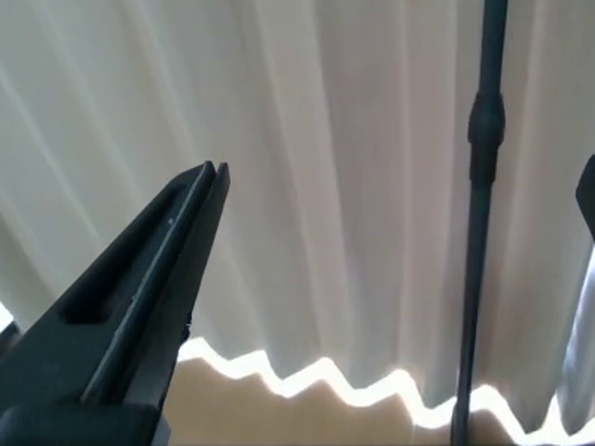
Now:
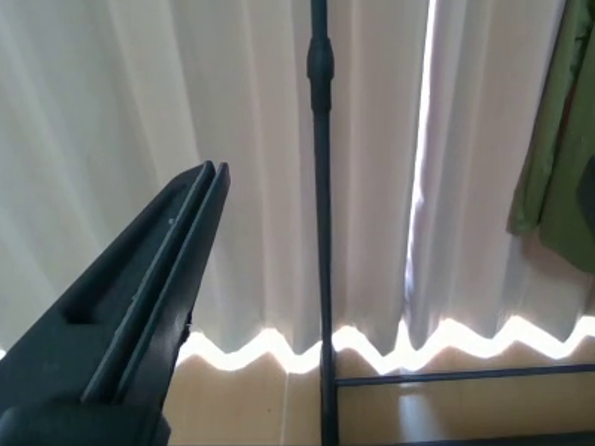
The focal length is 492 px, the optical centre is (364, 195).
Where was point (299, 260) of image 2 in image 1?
[440, 312]
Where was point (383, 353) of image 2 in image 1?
[526, 428]
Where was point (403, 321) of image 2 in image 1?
[557, 398]
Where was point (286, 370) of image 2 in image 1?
[413, 421]
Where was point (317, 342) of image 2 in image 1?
[451, 398]
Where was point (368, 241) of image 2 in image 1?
[523, 303]
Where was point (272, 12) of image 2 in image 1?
[435, 41]
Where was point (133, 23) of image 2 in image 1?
[282, 51]
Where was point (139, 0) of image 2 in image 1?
[288, 28]
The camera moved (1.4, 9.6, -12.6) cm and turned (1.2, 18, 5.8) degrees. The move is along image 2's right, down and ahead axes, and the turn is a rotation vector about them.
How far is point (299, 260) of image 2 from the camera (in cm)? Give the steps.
Match in image 1: (440, 312)
Lens distortion: small
With the camera's turn undone = (440, 312) rotated by (-1.2, -18, -5.8) degrees = (296, 322)
Parallax in y = 322 - 260 = 62 px
Pixels from centre = 322 - 195 = 127 px
Depth = (focal length * move down - pixels from centre * move ahead) / parallax = (492 * 9.6 - 127 * (-12.6)) / 62 = (4723.2 - (-1600.2)) / 62 = 6323.4 / 62 = 102.0 cm
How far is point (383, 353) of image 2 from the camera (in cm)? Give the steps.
Match in image 1: (526, 428)
Lens distortion: small
With the camera's turn undone = (526, 428) rotated by (-1.2, -18, -5.8) degrees = (389, 418)
Parallax in y = 418 - 353 = 65 px
Pixels from centre = 418 - 195 = 223 px
Depth = (focal length * move down - pixels from centre * move ahead) / parallax = (492 * 9.6 - 223 * (-12.6)) / 65 = (4723.2 - (-2809.8)) / 65 = 7533 / 65 = 115.9 cm
